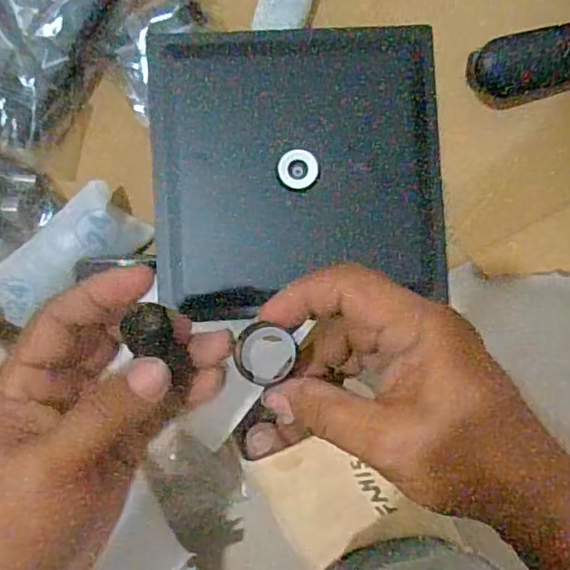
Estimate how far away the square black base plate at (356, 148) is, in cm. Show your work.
Edges: (152, 159), (440, 159)
Physical size ≈ 19.8 cm
Apparent size = 440 − 152 = 288 px
Focal length ≈ 590 px
Depth = focal length × physical size / apparent size = 590 × 19.8 / 288 = 40.6 cm
